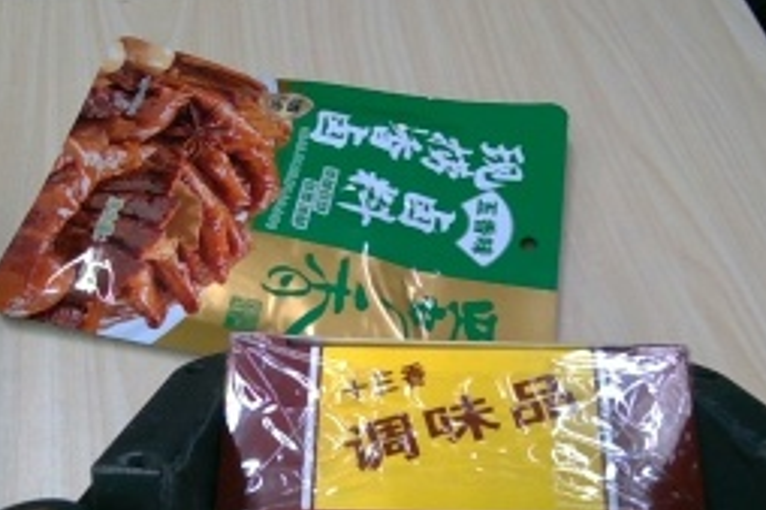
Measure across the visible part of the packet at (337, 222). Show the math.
Real size ≈ 22.6 cm
Endpoints: (49, 177), (556, 257)
Size in the image = sqrt((556 - 49)^2 + (257 - 177)^2) = 513 px
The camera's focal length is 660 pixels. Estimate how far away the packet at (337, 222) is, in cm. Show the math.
Distance from the camera = focal length * real size / size in the image = 660 * 22.6 / 513 = 29.1 cm
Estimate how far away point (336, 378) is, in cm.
8.3
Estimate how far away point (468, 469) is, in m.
0.080
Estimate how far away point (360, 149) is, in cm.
30.6
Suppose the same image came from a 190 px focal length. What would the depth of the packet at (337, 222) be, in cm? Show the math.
Distance from the camera = focal length * real size / size in the image = 190 * 22.6 / 513 = 8.4 cm
